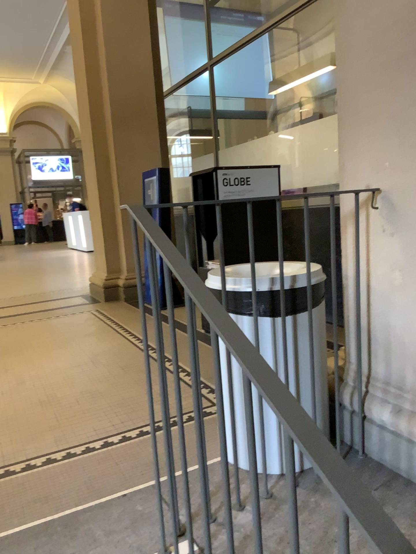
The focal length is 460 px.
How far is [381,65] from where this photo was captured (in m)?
1.57

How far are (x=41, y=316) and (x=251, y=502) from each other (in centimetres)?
408

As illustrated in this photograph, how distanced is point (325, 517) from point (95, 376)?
69.3 inches

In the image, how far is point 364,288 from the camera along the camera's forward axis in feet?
5.86

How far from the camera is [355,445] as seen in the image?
1.81 metres

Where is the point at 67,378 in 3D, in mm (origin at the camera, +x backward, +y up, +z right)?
(-2840, -634, -868)

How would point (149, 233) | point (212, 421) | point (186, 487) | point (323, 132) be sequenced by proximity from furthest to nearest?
point (323, 132), point (212, 421), point (186, 487), point (149, 233)

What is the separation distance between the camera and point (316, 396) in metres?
1.70

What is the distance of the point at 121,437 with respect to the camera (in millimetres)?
2041

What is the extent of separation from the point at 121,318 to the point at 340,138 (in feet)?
10.5

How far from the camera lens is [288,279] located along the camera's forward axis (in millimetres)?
1641

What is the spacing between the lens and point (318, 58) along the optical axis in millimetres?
3818

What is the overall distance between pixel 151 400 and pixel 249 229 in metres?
1.89

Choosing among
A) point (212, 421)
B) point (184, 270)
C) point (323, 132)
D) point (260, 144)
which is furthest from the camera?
point (260, 144)

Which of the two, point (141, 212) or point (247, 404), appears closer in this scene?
point (141, 212)

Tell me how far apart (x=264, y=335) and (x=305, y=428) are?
38.1 inches

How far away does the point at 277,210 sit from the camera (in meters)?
2.32

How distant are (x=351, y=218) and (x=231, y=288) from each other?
0.55m

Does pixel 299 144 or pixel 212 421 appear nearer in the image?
pixel 212 421

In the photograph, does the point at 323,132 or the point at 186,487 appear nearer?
the point at 186,487

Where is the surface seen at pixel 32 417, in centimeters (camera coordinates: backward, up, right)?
(-232, -71, -88)

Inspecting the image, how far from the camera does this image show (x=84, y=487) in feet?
5.54

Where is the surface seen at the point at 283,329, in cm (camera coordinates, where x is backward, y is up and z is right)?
(-163, -19, 26)
